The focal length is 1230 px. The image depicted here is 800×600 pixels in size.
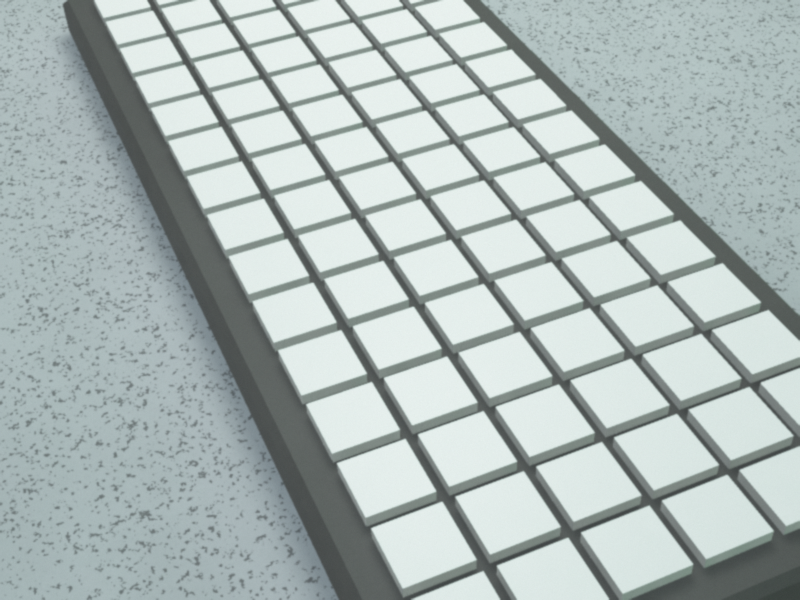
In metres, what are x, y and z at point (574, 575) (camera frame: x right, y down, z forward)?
(0.034, 0.054, 0.241)

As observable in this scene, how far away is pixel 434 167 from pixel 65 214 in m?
0.109

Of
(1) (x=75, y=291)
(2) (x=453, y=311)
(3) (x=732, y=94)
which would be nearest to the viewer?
(2) (x=453, y=311)

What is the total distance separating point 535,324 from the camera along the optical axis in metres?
0.298

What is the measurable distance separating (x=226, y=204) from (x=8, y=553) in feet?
0.362

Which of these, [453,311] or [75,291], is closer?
[453,311]

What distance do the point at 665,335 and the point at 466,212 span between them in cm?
6.6

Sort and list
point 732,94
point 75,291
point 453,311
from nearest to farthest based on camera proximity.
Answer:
point 453,311 → point 75,291 → point 732,94

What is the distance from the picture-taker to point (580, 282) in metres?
0.305

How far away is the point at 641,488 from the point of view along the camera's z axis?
260mm

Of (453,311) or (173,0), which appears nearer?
(453,311)

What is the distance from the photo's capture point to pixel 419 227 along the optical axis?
1.058 feet

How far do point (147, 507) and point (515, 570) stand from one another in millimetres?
88

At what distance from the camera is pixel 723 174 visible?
1.191ft

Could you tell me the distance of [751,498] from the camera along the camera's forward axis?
0.844 ft

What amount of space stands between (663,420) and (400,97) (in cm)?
14.3

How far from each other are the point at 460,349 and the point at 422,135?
8.5cm

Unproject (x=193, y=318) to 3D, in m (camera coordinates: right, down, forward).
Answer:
(-0.054, 0.005, 0.325)

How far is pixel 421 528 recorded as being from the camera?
0.251m

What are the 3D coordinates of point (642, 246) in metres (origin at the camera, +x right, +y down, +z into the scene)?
(0.062, -0.014, 0.314)

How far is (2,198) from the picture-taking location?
36.6 centimetres

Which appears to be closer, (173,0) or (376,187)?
(376,187)

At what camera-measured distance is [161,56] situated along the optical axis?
390 mm
